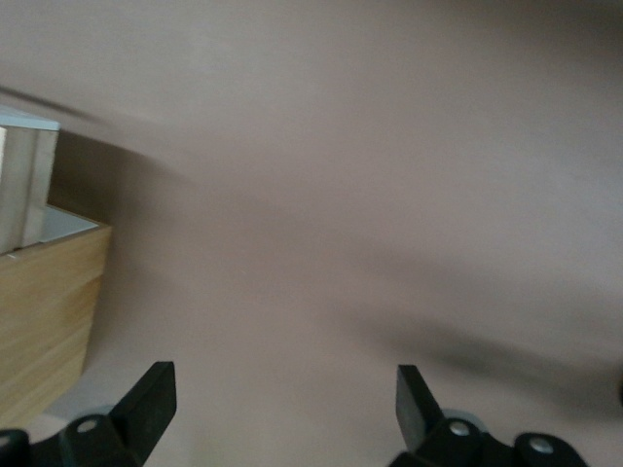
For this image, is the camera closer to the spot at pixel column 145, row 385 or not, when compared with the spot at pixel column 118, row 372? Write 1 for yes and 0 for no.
1
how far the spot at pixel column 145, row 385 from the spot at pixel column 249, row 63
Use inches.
Roughly 16.0 inches.
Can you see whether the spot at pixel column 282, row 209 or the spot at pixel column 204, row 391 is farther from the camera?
The spot at pixel column 204, row 391.
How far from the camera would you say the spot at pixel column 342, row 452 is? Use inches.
Roughly 22.0 inches.
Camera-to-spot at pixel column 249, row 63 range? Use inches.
Roughly 17.5 inches.
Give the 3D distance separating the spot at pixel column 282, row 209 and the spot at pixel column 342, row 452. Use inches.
Roughly 14.8 inches.
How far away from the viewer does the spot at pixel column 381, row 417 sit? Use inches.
Roughly 21.3 inches.
